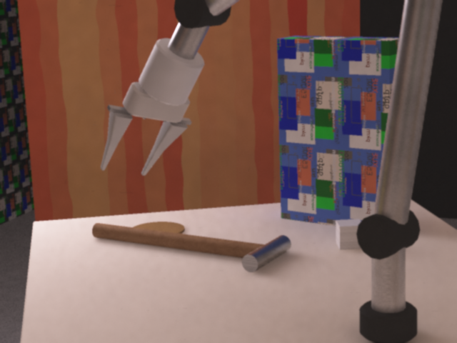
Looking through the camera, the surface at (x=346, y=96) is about one hundred fifty-five centimetres away.
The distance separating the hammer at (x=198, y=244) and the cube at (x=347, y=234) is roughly twenty-three centimetres.
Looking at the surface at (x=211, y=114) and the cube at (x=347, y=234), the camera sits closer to the cube at (x=347, y=234).
